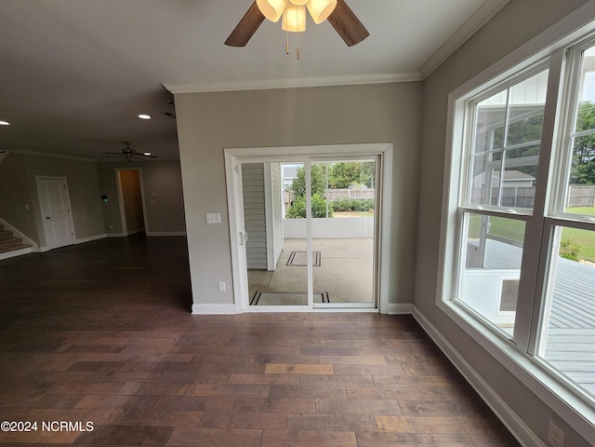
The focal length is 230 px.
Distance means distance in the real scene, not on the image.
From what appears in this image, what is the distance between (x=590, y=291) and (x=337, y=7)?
187cm

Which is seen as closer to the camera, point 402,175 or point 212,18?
point 212,18

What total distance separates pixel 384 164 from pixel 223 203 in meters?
1.91

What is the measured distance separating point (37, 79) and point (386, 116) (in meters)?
3.65

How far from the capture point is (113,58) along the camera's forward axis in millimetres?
2000

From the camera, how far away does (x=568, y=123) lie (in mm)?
1171

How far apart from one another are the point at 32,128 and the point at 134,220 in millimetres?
5095

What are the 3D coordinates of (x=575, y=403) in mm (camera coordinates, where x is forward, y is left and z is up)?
(1096, -1345, -869)

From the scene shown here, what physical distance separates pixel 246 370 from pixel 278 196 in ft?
8.87

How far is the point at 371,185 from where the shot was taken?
9.68 feet

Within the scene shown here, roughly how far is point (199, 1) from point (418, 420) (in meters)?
3.04

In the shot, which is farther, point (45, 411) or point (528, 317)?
point (45, 411)

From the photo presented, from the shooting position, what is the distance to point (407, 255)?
2.70 m

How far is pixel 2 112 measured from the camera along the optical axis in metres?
3.23

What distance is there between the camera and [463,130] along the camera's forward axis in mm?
1920

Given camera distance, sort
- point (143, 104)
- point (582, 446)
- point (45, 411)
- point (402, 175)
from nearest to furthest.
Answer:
1. point (582, 446)
2. point (45, 411)
3. point (402, 175)
4. point (143, 104)

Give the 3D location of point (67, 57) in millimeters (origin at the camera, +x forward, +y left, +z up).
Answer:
(1963, 1992, 1437)

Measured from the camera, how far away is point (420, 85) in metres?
2.42

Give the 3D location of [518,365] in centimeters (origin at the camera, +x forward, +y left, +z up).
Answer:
(135, -132, -84)

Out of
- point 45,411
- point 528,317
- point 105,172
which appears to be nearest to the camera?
point 528,317

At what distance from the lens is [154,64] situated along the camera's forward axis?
6.92 ft

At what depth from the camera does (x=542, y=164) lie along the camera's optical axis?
1.25 m
